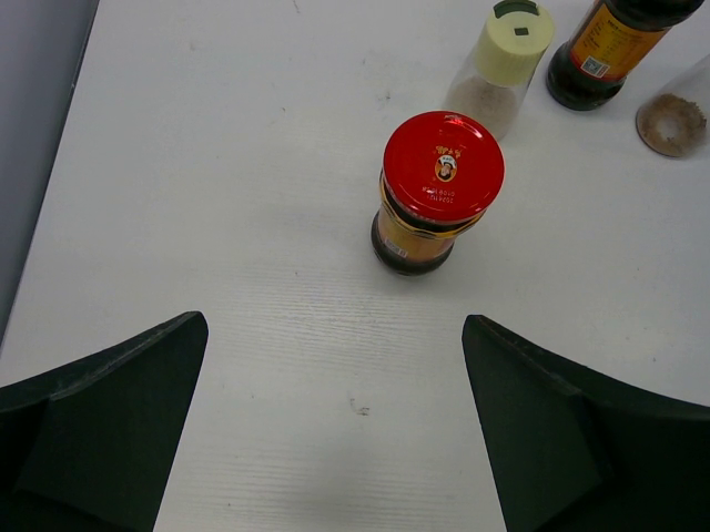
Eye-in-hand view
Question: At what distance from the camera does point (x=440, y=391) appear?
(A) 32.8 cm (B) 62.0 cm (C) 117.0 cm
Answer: (A)

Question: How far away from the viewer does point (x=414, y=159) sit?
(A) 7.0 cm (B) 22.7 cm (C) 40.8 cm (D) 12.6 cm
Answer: (B)

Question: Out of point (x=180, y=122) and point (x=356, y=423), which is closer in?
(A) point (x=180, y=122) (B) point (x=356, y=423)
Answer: (B)

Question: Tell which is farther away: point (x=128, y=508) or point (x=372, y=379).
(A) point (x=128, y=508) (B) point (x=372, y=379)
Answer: (B)

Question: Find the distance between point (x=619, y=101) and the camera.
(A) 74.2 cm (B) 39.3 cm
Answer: (B)

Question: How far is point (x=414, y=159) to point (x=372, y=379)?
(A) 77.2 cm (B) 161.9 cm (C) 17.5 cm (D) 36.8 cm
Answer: (C)

